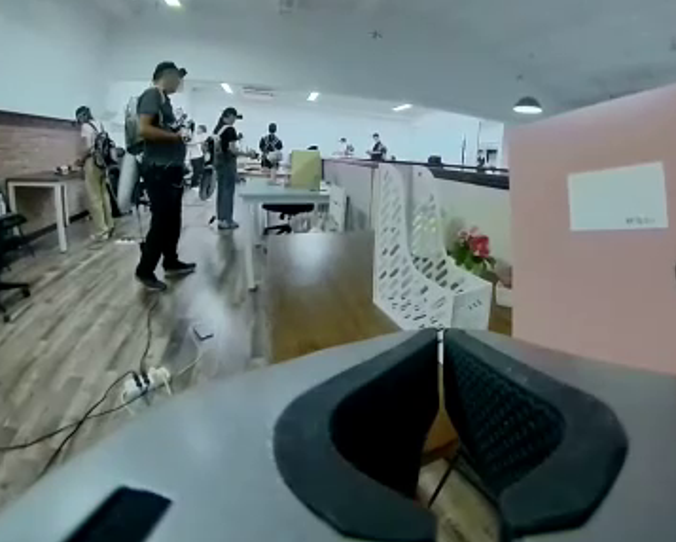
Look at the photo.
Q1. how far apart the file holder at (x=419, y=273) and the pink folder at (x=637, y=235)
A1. 0.35 meters.

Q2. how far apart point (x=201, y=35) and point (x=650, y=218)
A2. 5.88 meters.

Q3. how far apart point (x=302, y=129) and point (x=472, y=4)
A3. 4.13 meters.

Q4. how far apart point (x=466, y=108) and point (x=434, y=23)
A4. 1.80 meters.

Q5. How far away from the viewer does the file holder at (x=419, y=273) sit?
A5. 0.49 meters.

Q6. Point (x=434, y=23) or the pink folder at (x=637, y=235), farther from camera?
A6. Point (x=434, y=23).

